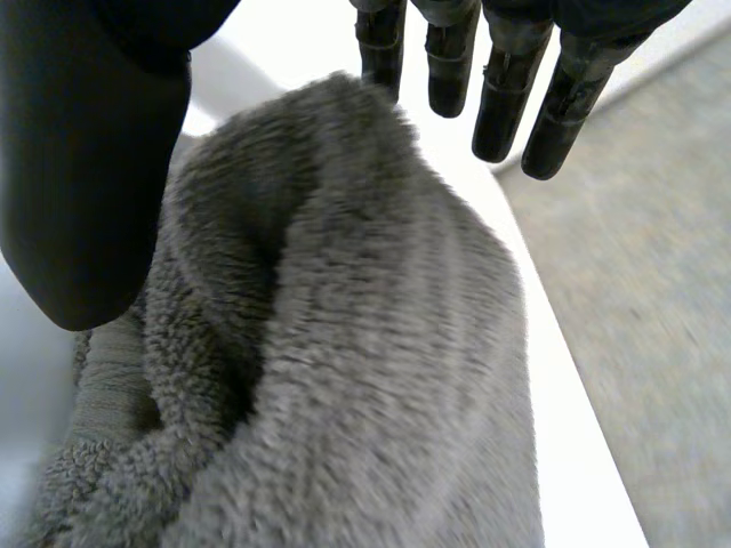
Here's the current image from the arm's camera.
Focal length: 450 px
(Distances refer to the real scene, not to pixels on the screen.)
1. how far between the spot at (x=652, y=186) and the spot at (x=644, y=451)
373 mm
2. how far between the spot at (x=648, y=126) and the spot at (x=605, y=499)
557 mm
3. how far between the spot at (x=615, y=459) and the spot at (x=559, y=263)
292 mm
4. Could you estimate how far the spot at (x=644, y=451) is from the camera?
542 mm
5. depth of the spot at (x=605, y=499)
455 mm
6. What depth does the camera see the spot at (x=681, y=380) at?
544 mm
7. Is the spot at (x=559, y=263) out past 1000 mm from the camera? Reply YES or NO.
NO
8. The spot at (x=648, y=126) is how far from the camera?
698 mm
